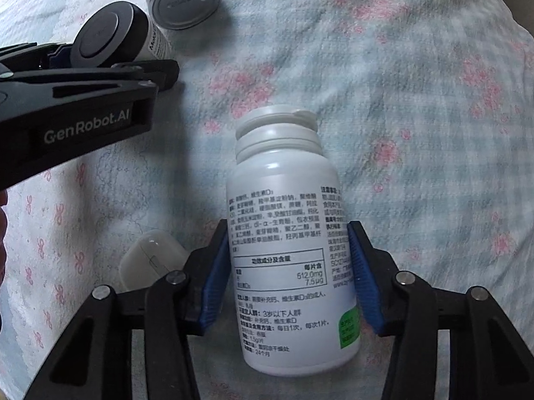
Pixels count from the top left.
> Which way should a virtual pan shift the view, left or right, so that the small white case seen at (x=152, y=258) drifts toward the centre?
left
> Would shoving the small white case seen at (x=152, y=258) rightward bring it closer to the middle of the picture?
yes
